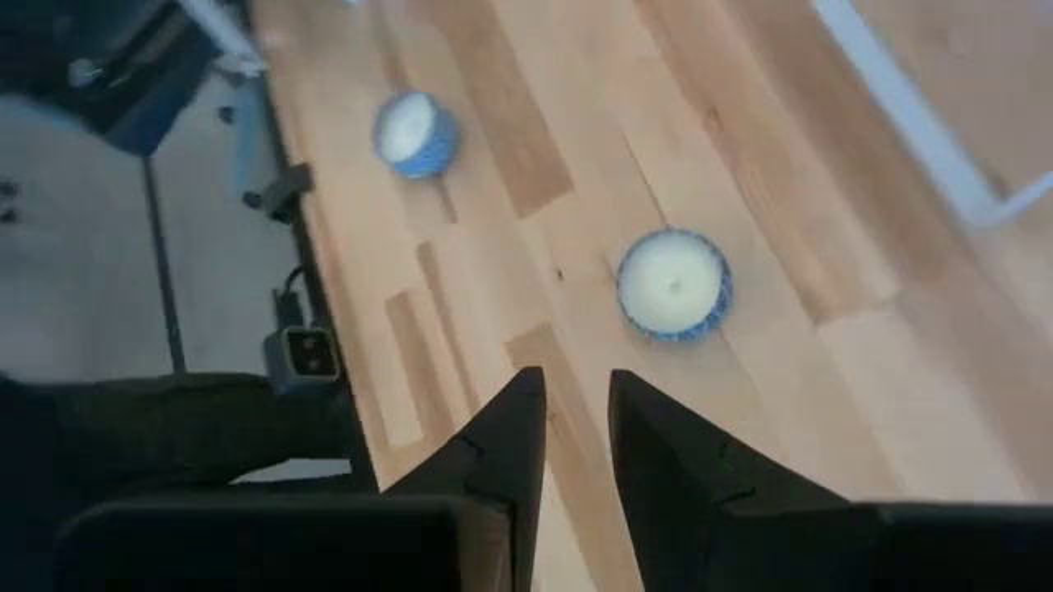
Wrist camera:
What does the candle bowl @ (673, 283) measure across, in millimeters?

60 millimeters

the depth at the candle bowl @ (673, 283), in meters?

0.290 meters

